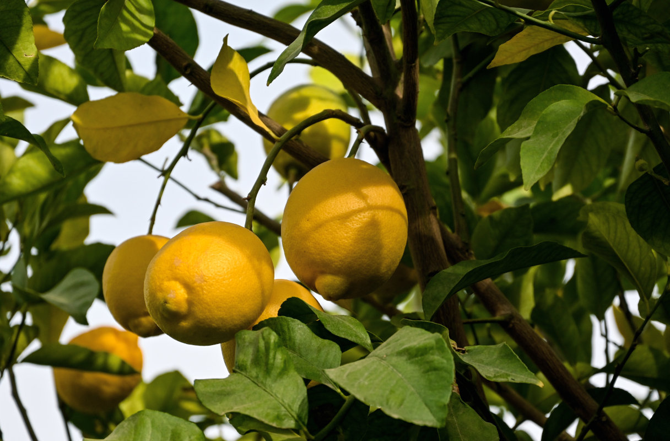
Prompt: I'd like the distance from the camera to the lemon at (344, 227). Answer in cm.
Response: 51.7

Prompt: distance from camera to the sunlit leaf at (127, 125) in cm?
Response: 61.1

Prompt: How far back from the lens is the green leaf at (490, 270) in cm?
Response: 54.2

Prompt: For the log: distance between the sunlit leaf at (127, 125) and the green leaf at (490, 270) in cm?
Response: 25.2

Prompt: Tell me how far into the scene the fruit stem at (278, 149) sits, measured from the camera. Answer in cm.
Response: 54.5

